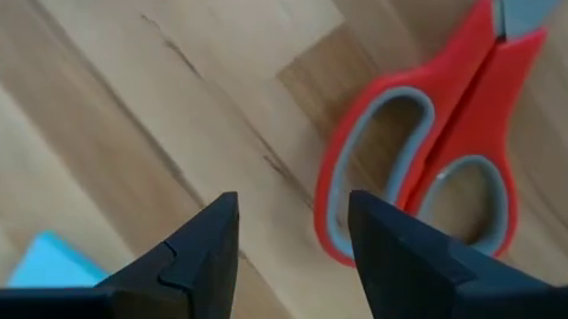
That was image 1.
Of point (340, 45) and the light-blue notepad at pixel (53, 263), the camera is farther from the light-blue notepad at pixel (53, 263).
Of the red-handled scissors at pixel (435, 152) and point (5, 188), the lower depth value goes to the red-handled scissors at pixel (435, 152).
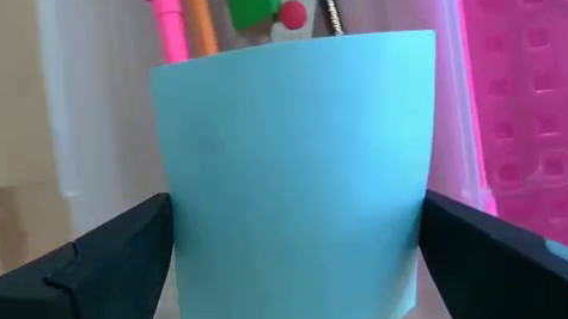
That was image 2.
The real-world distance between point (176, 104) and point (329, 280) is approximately 51 mm.
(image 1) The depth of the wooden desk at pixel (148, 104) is 153 mm.
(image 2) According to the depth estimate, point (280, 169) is 80 mm from the camera.
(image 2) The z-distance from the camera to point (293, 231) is 84 mm.
